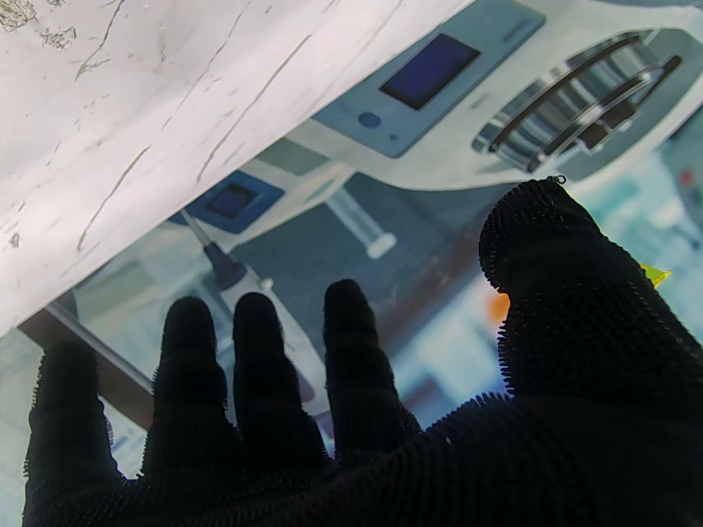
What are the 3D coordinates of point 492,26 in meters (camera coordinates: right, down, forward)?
(0.192, -0.328, 0.580)

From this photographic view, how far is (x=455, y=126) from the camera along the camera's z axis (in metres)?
0.539

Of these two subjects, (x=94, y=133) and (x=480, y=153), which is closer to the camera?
(x=94, y=133)

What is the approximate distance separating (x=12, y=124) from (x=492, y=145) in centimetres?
52.5

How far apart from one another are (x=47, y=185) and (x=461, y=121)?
1.650ft

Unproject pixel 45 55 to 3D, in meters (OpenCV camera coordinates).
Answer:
(-0.077, -0.052, 0.090)

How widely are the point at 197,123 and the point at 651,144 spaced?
22.74 inches

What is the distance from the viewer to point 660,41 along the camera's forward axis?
1.896 ft

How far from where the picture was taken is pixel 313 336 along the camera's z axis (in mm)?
465

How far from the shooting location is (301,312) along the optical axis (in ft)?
1.542

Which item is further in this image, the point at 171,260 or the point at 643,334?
the point at 171,260

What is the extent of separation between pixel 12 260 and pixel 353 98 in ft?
1.522

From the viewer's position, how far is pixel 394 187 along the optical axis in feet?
1.692

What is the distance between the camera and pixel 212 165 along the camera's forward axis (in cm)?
22.4

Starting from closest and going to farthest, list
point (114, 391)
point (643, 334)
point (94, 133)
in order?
1. point (643, 334)
2. point (94, 133)
3. point (114, 391)

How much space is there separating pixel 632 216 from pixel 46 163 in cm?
58.8

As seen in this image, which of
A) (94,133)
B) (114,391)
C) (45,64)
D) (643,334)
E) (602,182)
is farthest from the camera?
(602,182)

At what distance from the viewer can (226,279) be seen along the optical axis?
47.1cm

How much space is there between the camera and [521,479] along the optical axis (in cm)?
4.7

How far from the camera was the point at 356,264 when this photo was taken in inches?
19.22

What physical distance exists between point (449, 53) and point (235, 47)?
49.2 centimetres

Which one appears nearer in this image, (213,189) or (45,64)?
(45,64)

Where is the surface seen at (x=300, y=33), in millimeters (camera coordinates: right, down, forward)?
(-22, -98, 169)
